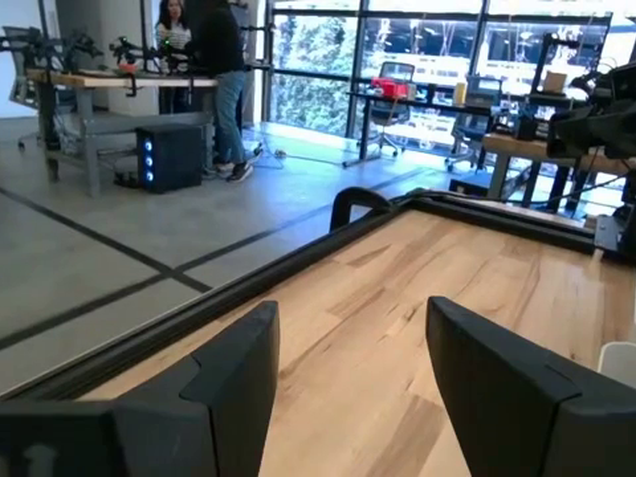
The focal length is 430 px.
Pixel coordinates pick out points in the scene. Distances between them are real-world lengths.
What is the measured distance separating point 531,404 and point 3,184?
425.8 centimetres

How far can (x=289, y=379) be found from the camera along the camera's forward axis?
13.64 inches

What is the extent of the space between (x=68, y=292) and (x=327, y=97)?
3.965m

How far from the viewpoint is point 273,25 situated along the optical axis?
5019 mm

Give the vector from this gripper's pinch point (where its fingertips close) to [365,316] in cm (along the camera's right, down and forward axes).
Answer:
(4.0, 6.0, 33.9)

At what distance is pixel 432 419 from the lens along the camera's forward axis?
32.1 centimetres

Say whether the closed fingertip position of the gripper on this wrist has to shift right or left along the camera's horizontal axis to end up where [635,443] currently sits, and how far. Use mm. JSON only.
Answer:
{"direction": "right", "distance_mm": 25}

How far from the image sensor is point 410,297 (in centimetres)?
49.4

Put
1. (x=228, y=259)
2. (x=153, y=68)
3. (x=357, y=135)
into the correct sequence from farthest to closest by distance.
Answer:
(x=357, y=135) → (x=153, y=68) → (x=228, y=259)

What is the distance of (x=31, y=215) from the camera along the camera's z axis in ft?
9.516

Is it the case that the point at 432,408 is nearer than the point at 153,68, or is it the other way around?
the point at 432,408

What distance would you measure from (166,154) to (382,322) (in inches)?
135.29

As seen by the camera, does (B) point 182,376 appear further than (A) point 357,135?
No

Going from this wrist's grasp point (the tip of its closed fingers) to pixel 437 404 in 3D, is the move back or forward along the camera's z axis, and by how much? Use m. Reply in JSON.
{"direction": "forward", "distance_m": 0.227}

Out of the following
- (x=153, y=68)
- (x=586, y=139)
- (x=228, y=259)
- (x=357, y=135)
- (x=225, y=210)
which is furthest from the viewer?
(x=357, y=135)

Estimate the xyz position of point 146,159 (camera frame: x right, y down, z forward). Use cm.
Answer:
(-140.3, -64.3, 348.9)

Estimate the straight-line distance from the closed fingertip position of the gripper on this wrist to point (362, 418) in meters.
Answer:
0.236

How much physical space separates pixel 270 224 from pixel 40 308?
5.135 ft

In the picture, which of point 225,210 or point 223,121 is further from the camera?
point 223,121

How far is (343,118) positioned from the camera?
17.221 feet

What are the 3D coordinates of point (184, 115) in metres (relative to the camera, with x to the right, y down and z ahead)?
(-1.160, -1.065, 3.726)

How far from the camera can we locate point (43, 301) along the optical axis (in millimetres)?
1952

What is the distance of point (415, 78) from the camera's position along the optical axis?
4607mm

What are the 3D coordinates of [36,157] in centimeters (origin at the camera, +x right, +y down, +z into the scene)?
(-279.4, -80.8, 419.4)

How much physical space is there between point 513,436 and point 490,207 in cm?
79.8

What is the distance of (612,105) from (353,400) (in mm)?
478

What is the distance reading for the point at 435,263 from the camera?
1.929ft
